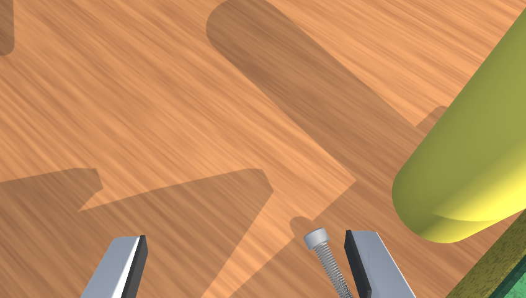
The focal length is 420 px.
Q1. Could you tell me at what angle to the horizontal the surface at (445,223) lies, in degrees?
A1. 90°

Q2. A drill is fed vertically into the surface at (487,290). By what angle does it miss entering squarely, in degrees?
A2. 87°

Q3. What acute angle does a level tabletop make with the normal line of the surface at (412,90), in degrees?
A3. 90°

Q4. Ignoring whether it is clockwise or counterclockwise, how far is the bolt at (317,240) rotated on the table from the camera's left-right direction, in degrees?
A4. 65°

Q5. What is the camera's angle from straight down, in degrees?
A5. 24°

